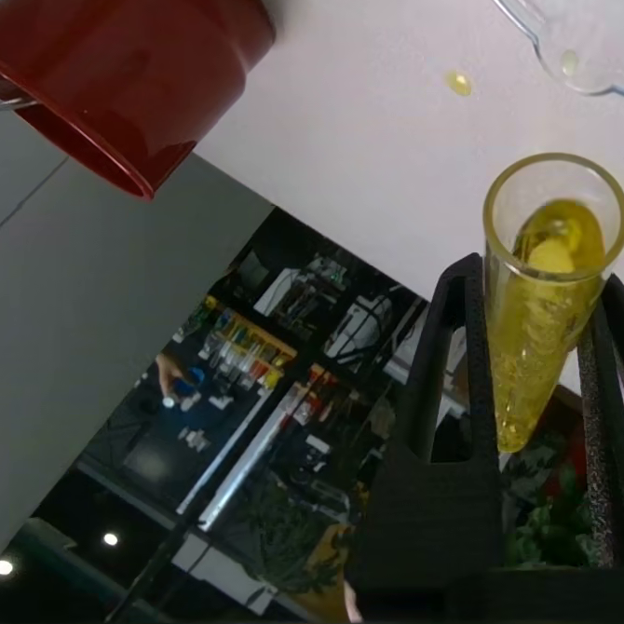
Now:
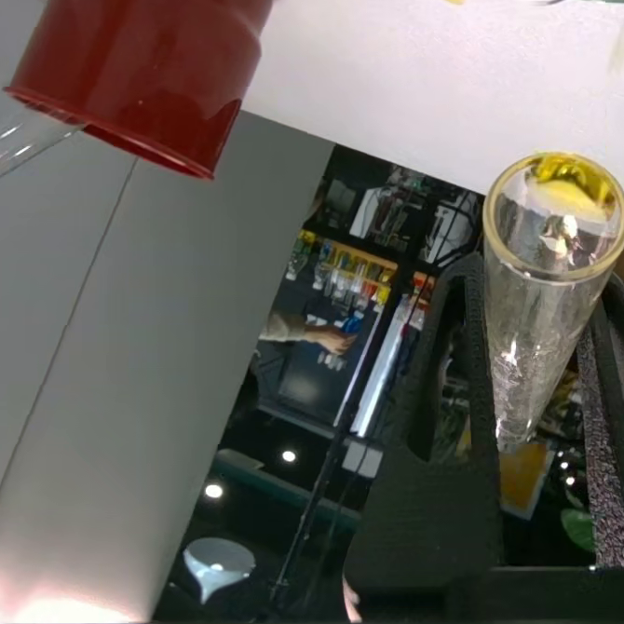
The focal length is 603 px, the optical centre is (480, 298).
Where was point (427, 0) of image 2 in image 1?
[432, 83]
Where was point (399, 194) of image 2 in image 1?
[314, 282]
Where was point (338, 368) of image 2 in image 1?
[199, 448]
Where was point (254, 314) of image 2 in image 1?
[130, 367]
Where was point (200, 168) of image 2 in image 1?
[144, 182]
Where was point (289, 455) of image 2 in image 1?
[111, 539]
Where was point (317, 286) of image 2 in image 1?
[203, 355]
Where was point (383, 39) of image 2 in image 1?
[371, 112]
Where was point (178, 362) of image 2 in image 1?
[23, 401]
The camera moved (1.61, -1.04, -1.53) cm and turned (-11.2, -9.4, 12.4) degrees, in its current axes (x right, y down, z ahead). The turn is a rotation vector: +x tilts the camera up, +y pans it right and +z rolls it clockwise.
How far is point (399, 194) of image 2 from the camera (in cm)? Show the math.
Same point in image 1: (314, 282)
Lens distortion: small
Without the rotation = (314, 282) rotated by (11.2, 9.4, -12.4) degrees = (402, 190)
Parallax in y = 190 - 194 = -4 px, too small to triangulate
Depth by eye ≈ 295.7 cm
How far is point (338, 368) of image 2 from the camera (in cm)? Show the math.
Same point in image 1: (199, 448)
Lens distortion: small
Without the rotation = (199, 448) rotated by (11.2, 9.4, -12.4) degrees = (341, 364)
Parallax in y = 364 - 368 = -4 px, too small to triangulate
Depth by eye ≈ 437.9 cm
